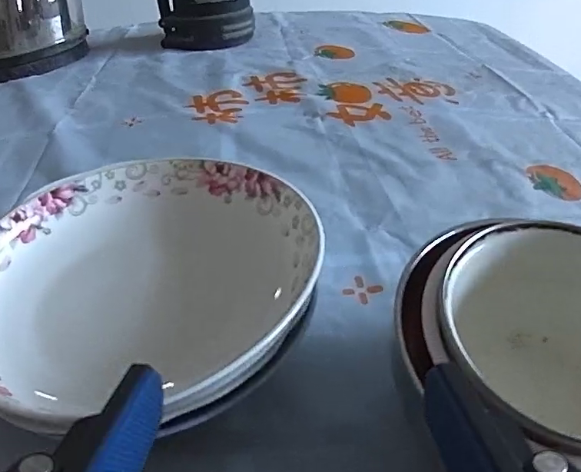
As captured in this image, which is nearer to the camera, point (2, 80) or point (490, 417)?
point (490, 417)

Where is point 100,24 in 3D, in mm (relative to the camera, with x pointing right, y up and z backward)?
(-789, 887, -1705)

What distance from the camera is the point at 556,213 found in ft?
1.005

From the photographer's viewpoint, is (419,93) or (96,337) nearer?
(96,337)

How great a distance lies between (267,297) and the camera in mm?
213

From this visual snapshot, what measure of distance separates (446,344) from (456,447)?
0.177ft

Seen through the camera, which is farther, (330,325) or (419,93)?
(419,93)

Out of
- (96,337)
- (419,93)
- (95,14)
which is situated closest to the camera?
(96,337)

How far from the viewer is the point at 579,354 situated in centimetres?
17.1

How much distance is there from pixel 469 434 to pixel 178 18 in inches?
24.46

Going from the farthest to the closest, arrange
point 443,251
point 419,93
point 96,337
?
point 419,93 > point 96,337 > point 443,251

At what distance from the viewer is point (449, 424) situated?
0.093 metres

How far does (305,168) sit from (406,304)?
0.201 m

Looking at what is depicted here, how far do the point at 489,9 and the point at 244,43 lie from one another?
66.96 inches

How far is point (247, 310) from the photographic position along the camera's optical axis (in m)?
0.215

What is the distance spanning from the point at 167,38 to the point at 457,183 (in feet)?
1.524

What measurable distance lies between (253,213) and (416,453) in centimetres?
14.0

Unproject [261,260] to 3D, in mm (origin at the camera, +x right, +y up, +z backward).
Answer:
(-14, -12, -227)

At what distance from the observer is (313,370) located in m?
0.206

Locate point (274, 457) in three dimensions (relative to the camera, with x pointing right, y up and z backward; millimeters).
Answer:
(-6, -87, -171)

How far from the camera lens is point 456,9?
1803mm

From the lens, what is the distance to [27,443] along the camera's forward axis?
0.167 m

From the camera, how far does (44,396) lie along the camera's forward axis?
0.163 m
